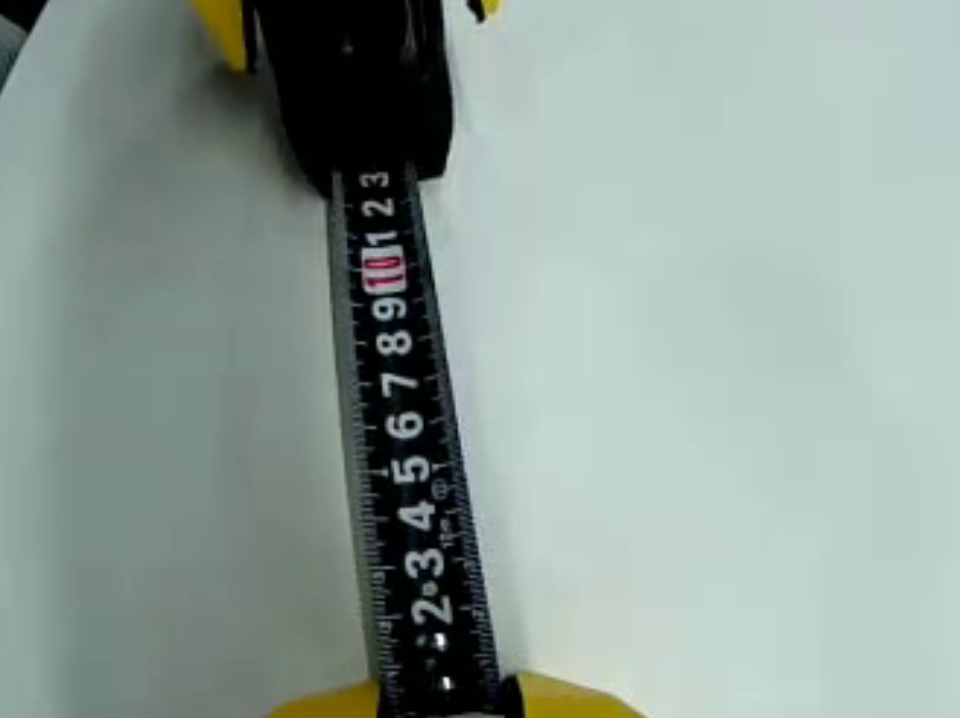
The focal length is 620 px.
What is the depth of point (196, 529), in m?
0.141
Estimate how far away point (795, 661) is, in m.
0.124
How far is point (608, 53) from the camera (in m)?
0.187
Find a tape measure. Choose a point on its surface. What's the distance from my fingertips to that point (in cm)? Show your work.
Where the fingertips would meet: at (473, 675), depth ≈ 12.5 cm
Tape measure: at (418, 535), depth ≈ 12.1 cm
Ahead = object depth − fingertip depth = 12.1 − 12.5 = -0.4 cm
Right of the fingertips ≈ -1.1 cm
Down from the fingertips ≈ -3.3 cm
Distance = √(ahead² + right² + down²) = √((-0.4)² + (-1.1)² + (-3.3)²) = 3.5 cm
